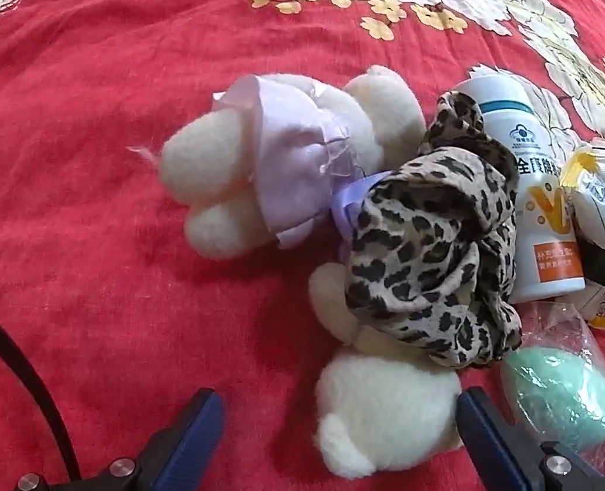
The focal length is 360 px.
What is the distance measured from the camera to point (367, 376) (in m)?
0.094

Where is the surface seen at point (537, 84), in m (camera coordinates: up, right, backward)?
(0.128, 0.167, -0.208)

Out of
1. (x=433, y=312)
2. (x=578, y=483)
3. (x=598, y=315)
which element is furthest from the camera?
(x=598, y=315)

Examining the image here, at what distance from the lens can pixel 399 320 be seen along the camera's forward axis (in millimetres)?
86

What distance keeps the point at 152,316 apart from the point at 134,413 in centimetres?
3.5

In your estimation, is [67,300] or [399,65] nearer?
[67,300]

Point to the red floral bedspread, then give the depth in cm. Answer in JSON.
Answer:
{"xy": [112, 62], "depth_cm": 16.0}

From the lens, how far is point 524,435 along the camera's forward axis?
73 millimetres

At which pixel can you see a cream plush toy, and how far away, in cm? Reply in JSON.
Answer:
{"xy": [282, 162], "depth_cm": 10.1}

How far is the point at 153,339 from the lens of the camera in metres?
0.116

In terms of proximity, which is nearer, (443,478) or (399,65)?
(443,478)

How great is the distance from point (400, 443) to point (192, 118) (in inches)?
5.88

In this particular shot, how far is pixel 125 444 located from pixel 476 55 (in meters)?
0.291

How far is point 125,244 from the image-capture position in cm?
12.7

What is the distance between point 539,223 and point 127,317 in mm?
164

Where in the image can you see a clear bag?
[558, 396]

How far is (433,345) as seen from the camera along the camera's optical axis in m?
0.089

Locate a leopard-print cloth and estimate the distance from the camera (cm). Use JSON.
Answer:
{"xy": [429, 238], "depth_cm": 8.6}

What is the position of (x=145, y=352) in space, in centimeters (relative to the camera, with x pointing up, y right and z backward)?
(-3.5, -5.6, -11.4)

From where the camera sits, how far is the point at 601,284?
0.414 ft

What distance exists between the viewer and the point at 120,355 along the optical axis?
4.43 inches
